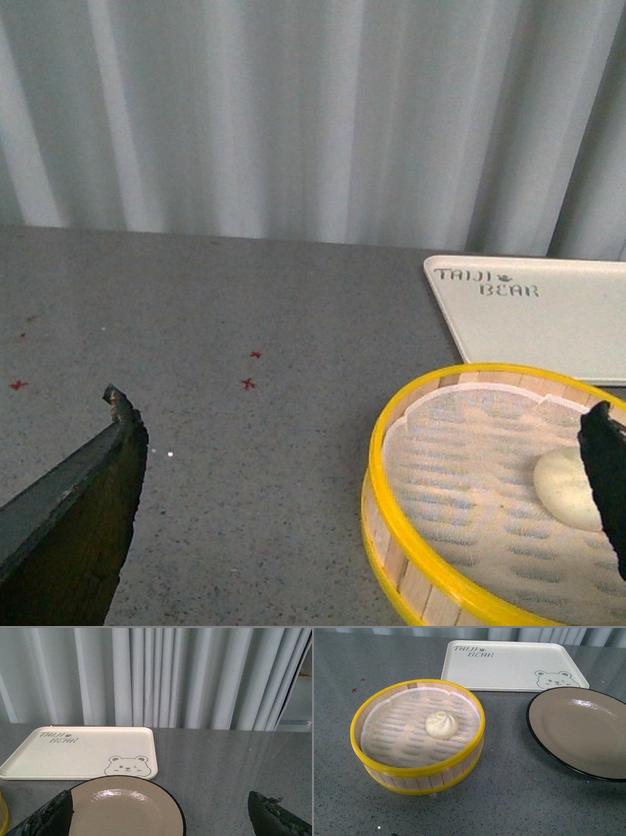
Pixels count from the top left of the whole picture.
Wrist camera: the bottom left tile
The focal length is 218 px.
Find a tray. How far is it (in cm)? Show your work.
Pixel: (73, 754)
Opposite edges: (13, 753), (155, 753)
Apparent size = 155 - 13 = 142 px
Actual size ~ 37.9 cm
Distance = focal length * actual size / apparent size = 218 * 37.9 / 142 = 58.2 cm
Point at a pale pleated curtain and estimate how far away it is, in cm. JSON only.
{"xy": [181, 670], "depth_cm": 65.4}
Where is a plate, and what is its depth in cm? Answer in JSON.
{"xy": [122, 834], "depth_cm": 35.3}
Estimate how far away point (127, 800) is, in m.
0.408
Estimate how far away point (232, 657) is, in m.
0.616
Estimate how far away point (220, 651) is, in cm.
62.9
